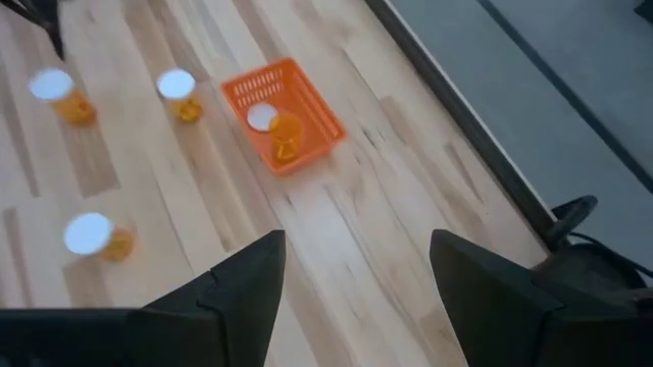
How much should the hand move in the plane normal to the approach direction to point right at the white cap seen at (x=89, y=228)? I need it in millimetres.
left by 263, down by 109
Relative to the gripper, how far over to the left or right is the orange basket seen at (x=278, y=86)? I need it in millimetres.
left by 87
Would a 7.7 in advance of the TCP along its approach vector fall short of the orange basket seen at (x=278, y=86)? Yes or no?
Yes
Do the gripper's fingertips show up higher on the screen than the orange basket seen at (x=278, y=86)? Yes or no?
No
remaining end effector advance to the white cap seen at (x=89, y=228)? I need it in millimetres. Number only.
211
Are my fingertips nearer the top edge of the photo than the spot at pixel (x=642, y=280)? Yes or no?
Yes
